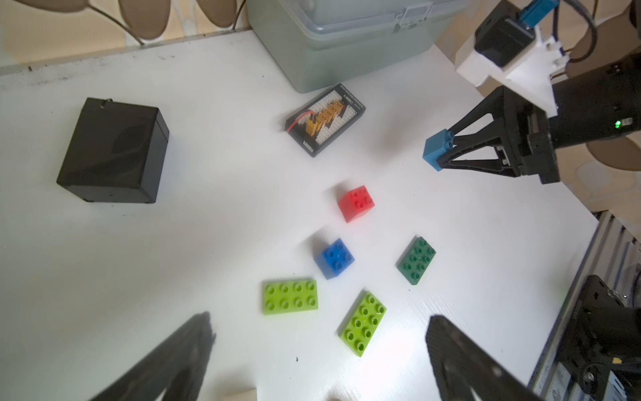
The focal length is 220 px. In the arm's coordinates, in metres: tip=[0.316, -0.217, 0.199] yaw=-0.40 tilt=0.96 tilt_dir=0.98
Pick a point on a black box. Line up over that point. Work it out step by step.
Black box: pixel (111, 149)
Spot straight below the gripper: (277, 322)
Gap right in the image ~ -0.189 m
Gap up in the image ~ 0.150 m
Image right, in the arm's axes = (cos(yaw), sin(yaw)) = (cos(-0.40), sin(-0.40)) = (0.921, -0.389)
Image up, in the arm's axes = (-sin(yaw), cos(yaw)) = (0.389, 0.921)
Move = gap right * image right + gap up * image up = -0.189 * (0.921, -0.389) + 0.150 * (0.389, 0.921) = (-0.116, 0.212) m
Target = tip + move = (0.316, -0.217) + (-0.116, 0.212) = (0.200, -0.005) m
Length of the move = sqrt((-0.116)**2 + 0.212**2) = 0.242 m
Lined up before moving (within 0.02 m)? 0.242 >= 0.02, so no
